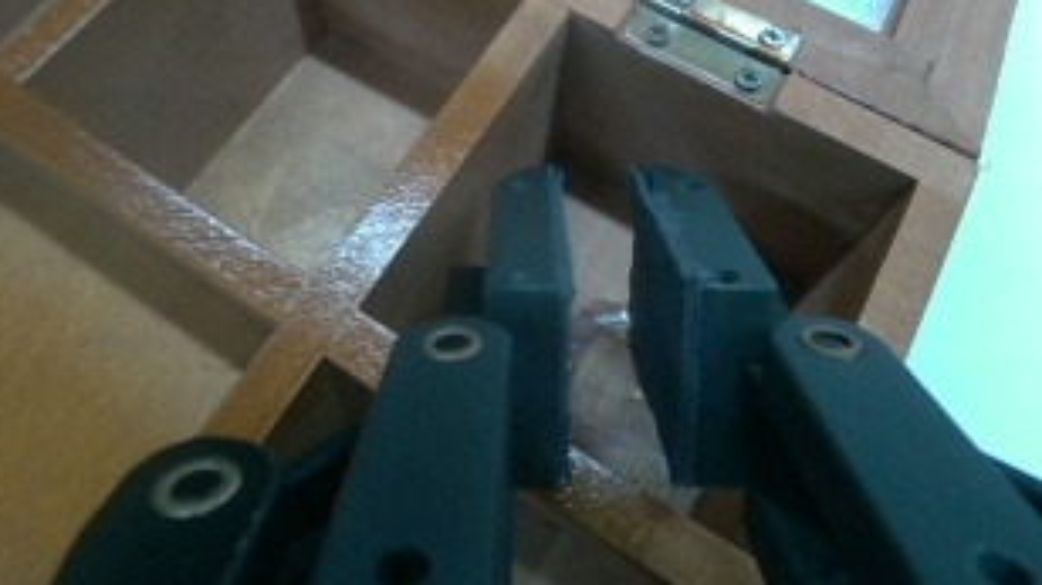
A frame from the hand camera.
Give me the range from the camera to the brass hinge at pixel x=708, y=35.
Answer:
4.5 inches
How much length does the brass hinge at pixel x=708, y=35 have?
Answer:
1.0 inches
